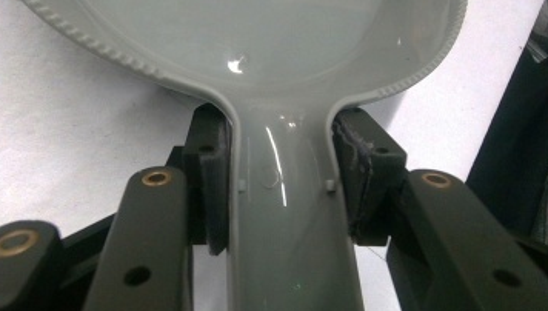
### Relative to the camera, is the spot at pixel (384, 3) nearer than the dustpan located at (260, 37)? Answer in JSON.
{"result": false}

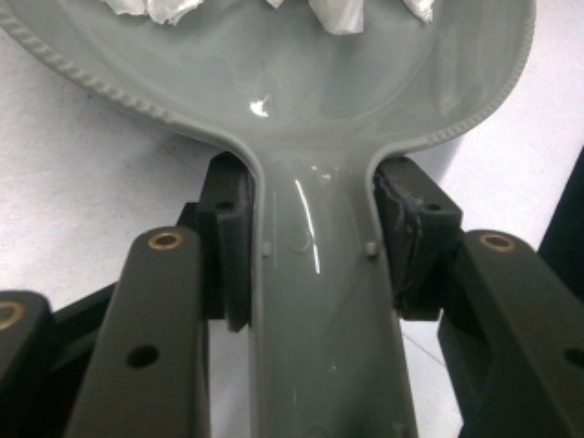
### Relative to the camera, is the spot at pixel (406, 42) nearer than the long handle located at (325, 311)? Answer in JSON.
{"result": false}

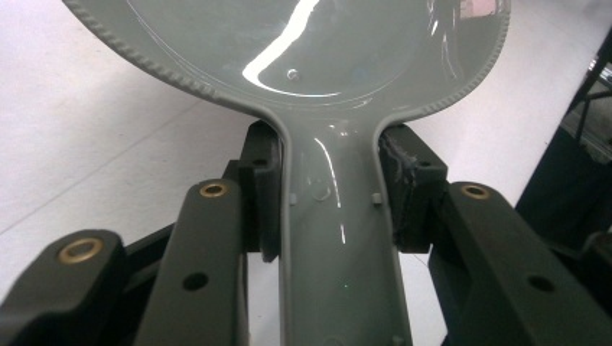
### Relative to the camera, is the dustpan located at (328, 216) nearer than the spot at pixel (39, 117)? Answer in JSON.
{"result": true}

